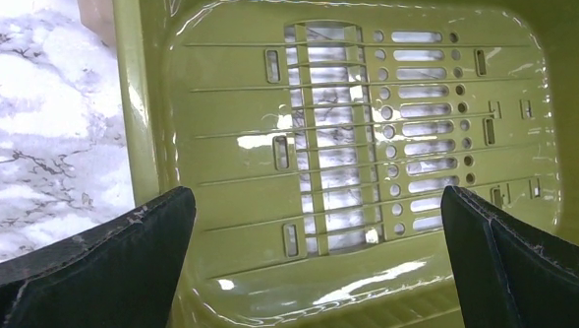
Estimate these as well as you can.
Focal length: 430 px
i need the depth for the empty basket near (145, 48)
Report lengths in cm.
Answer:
Around 15.4 centimetres.
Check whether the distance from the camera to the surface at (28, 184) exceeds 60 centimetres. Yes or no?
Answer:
No.
